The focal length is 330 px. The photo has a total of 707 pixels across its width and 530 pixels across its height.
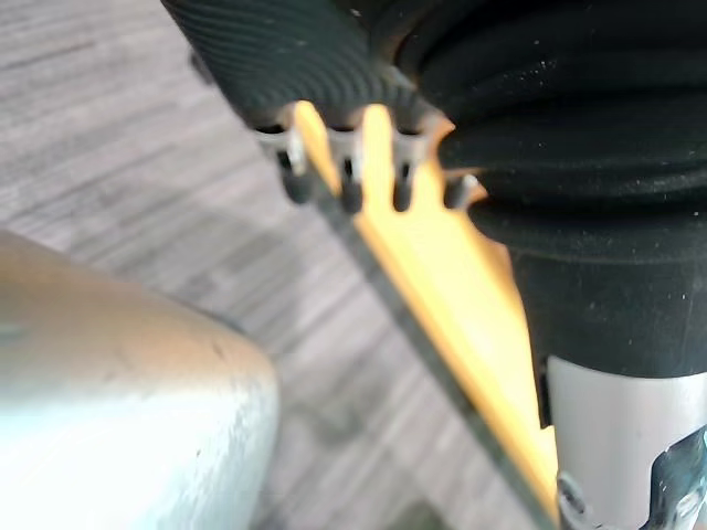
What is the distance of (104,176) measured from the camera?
1.465 feet

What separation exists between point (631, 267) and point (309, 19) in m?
0.081

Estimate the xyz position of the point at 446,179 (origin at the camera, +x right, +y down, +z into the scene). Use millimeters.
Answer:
(32, -37, 127)

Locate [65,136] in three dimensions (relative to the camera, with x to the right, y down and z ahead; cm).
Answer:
(-38.3, -18.0, 43.0)

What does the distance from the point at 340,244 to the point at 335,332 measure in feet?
0.524

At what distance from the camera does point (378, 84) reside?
0.304ft

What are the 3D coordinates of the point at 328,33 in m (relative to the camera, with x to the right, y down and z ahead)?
(-0.008, -0.054, 0.075)

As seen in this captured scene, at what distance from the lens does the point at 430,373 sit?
2.217 feet

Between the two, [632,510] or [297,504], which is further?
[297,504]

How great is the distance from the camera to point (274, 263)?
0.548 meters

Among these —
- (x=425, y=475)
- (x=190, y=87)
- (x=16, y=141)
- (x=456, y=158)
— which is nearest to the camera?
(x=456, y=158)

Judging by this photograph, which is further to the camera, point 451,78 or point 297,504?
point 297,504

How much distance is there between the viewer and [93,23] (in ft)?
1.487

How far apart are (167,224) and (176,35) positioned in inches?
11.48

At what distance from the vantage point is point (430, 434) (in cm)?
65.9

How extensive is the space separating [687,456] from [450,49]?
10.3cm

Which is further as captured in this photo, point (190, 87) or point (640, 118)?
point (190, 87)

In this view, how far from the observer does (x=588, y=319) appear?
7.1 cm

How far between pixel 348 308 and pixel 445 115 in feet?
1.769

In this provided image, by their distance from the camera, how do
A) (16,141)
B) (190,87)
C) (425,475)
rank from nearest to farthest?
(16,141) < (190,87) < (425,475)

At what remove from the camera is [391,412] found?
62.1cm

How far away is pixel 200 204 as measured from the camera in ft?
1.646

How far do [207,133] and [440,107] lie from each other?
1.776 feet
